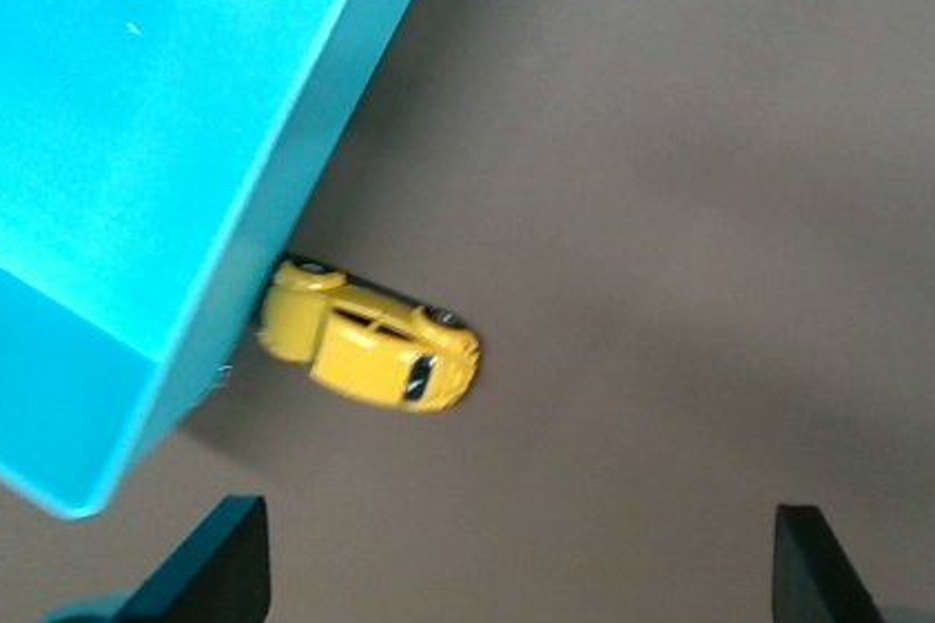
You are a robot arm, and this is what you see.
Side to side, the width of the yellow beetle car located at (373,344) is about 0.052 m.
The estimate for the length of the yellow beetle car located at (373,344) is 0.107 m.
The distance of the yellow beetle car located at (373,344) from the teal bin located at (107,21) is about 0.201 m.
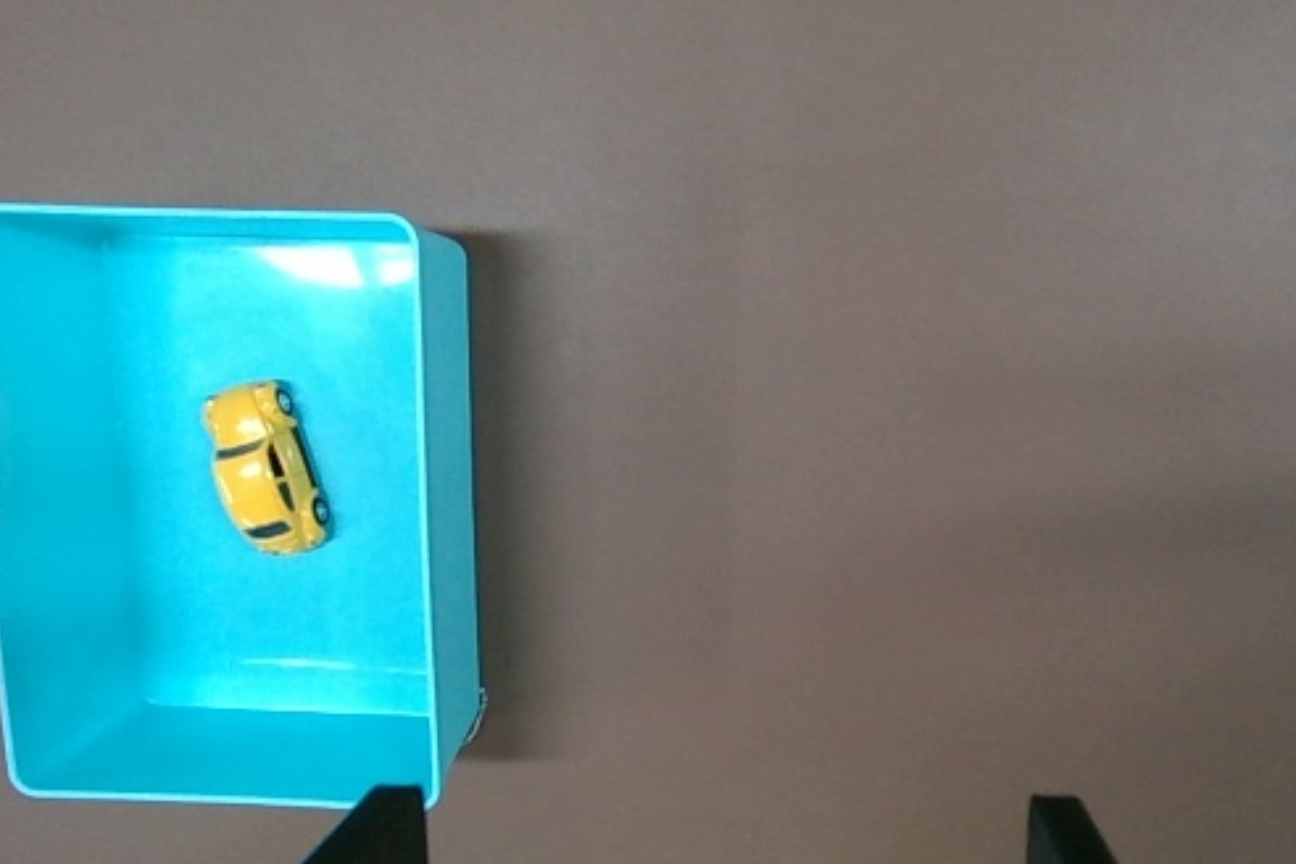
The estimate for the length of the car located at (267,470) is 0.103 m.
The distance of the bin located at (446,486) from the car located at (267,470) is about 0.118 m.
